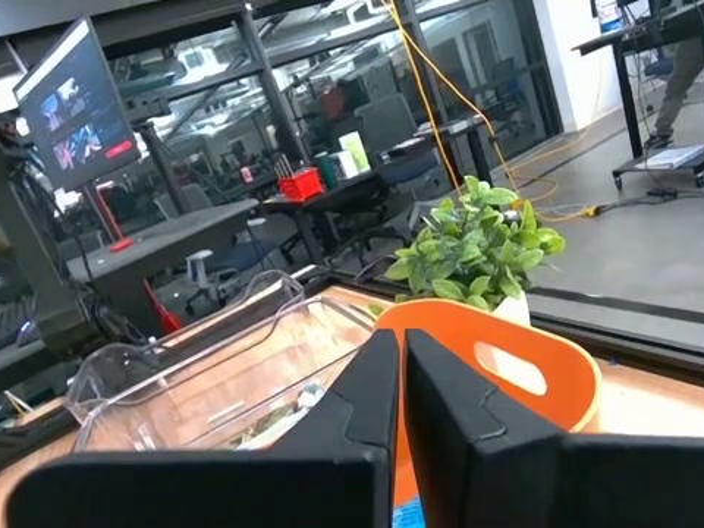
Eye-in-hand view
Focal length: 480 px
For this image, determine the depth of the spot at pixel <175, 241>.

Around 113.1 cm.

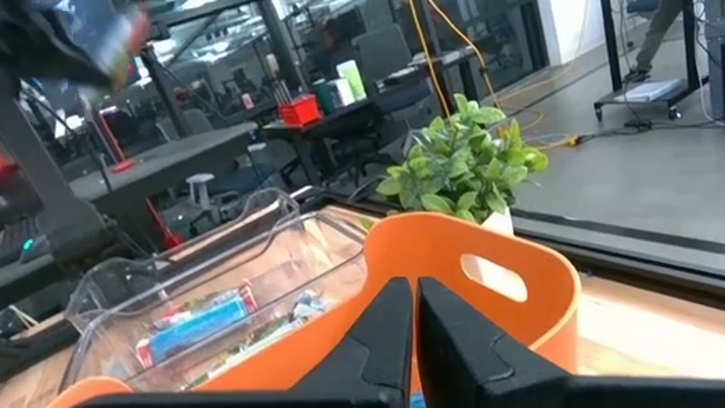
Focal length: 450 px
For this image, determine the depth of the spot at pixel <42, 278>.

Around 95.7 cm.

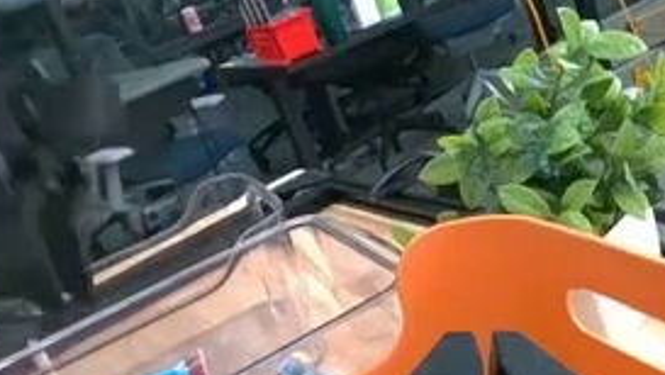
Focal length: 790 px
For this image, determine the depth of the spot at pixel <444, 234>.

Around 33.8 cm.

